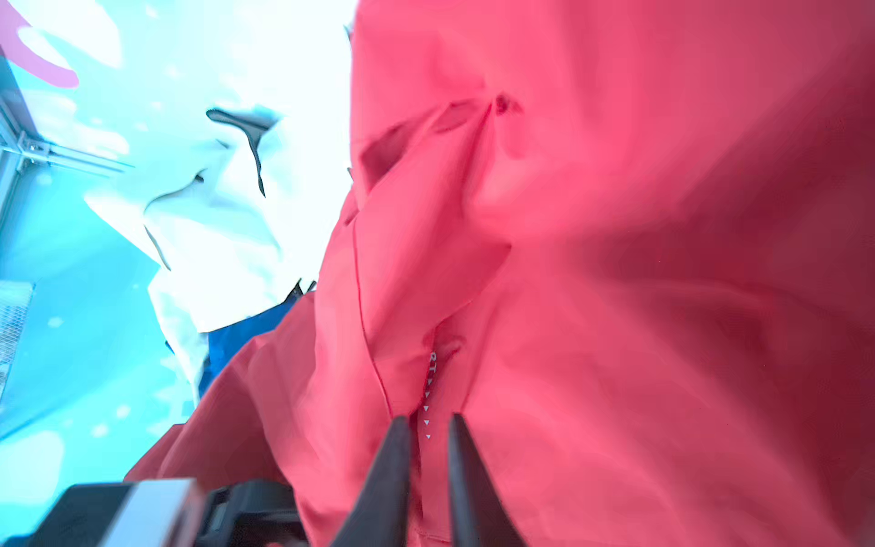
Q1. How far left/right must the TCP travel to sit in line with the red jacket?
[A] left by 10 centimetres
[B] right by 10 centimetres
A1. [B] right by 10 centimetres

Q2. tcp to the red jacket along the approach axis, how far
Report lengths in cm. Round it.
A2. 2 centimetres.

